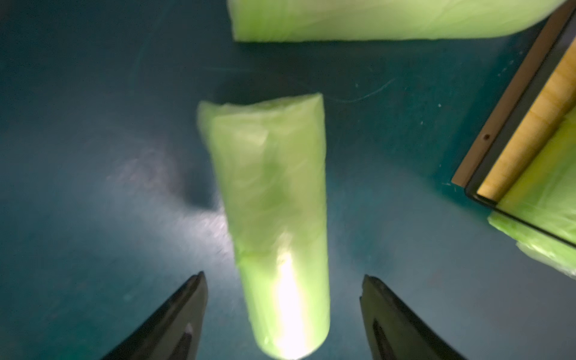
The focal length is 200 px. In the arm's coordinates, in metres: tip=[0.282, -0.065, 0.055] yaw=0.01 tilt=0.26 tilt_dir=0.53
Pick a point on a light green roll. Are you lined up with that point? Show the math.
Light green roll: at (400, 19)
Where the gripper would land: (284, 285)
Gap right in the picture ≈ 0.050 m
Gap up in the picture ≈ 0.107 m
Picture right, in the arm's axes = (cos(yaw), sin(yaw)) = (cos(0.01), sin(0.01)) = (1.000, 0.010)
Picture up, in the arm's axes = (-sin(yaw), cos(yaw)) = (-0.010, 1.000)
Move = gap right * picture right + gap up * picture up = 0.050 * (1.000, 0.010) + 0.107 * (-0.010, 1.000) = (0.049, 0.107) m
New position = tip + move = (0.282, -0.065) + (0.049, 0.107) = (0.331, 0.042) m
Distance to move = sqrt(0.049^2 + 0.107^2) = 0.118 m
Lined up (within 0.02 m)? 0.118 >= 0.02, so no
